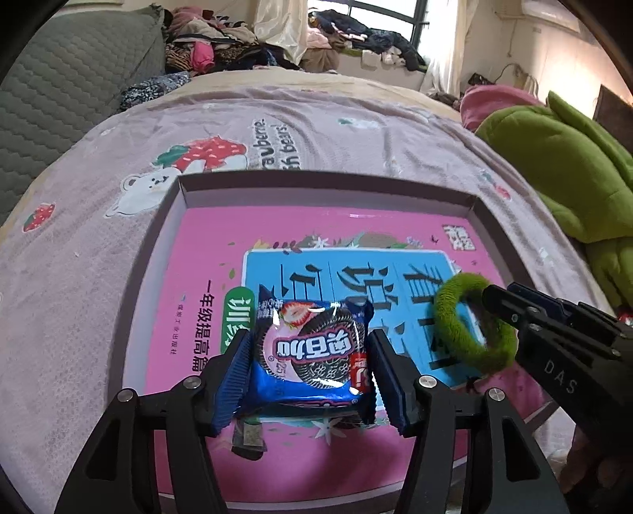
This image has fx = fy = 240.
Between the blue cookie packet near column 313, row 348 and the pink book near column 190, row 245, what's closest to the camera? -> the blue cookie packet
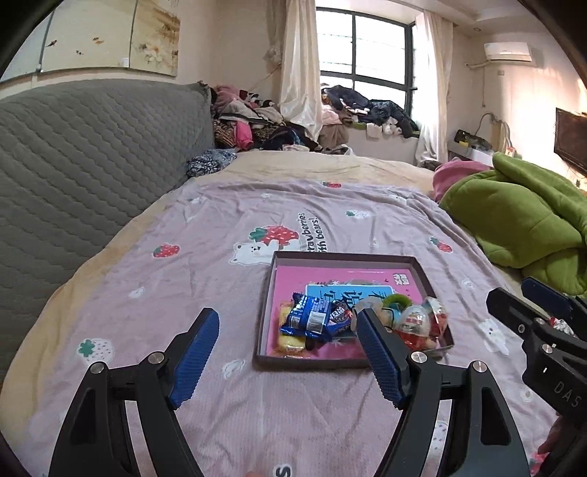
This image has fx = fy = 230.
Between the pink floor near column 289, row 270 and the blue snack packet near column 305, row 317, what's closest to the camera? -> the blue snack packet
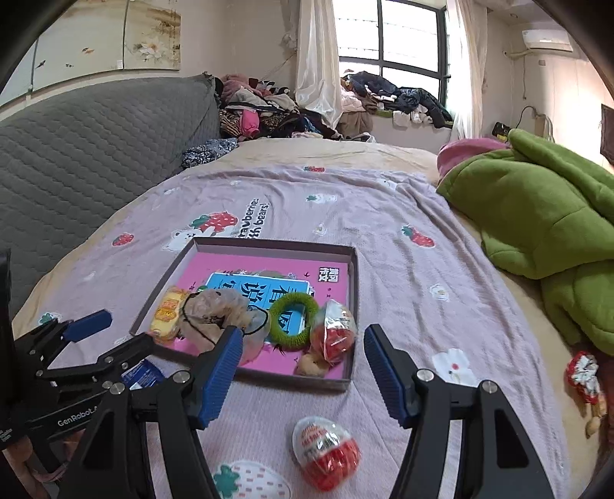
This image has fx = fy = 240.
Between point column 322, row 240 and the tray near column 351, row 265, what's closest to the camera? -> the tray near column 351, row 265
